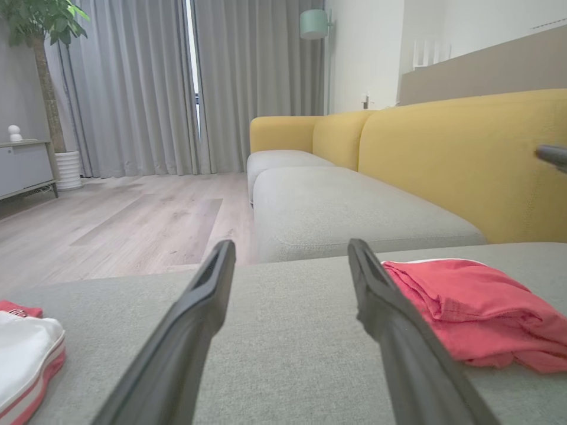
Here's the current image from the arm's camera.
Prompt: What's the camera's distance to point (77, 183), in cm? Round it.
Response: The camera is 283 centimetres from point (77, 183).

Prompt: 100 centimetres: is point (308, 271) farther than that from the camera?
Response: No

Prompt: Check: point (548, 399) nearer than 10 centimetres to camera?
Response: No

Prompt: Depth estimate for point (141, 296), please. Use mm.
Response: About 376 millimetres.

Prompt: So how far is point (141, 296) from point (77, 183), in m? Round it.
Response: Estimated: 3.08 metres.

